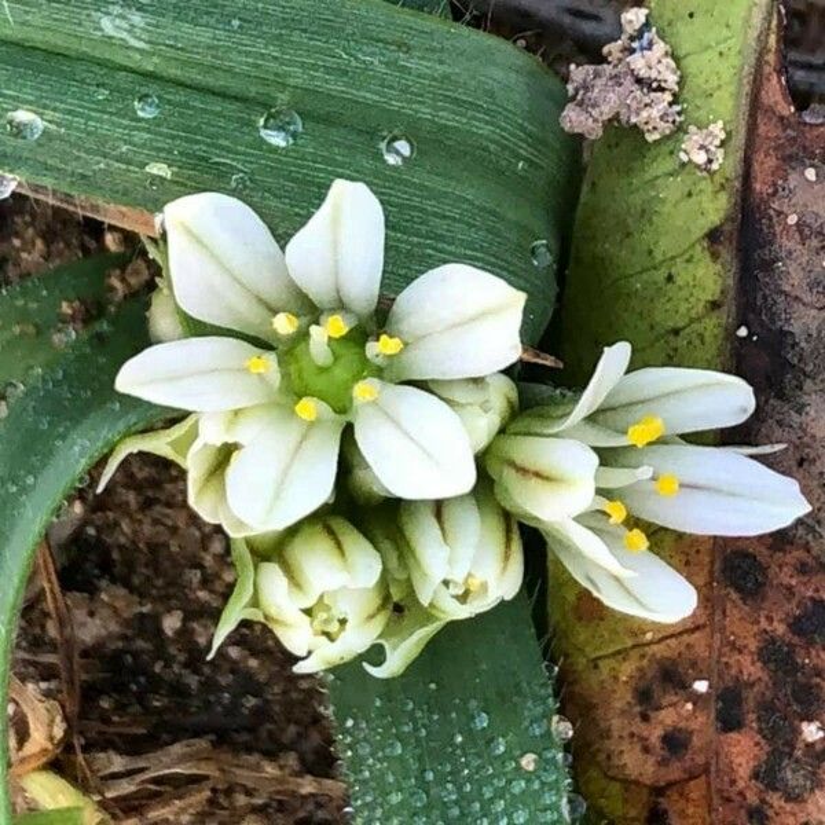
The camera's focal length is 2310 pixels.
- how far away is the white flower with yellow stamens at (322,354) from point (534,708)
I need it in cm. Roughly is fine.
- That's roughly 2 centimeters.
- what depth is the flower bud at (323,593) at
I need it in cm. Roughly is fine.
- The depth is 9 centimeters.
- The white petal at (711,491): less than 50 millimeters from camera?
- Nope
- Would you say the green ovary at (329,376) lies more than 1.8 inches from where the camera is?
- Yep
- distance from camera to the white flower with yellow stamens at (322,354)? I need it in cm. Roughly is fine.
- Looks like 9 centimeters.
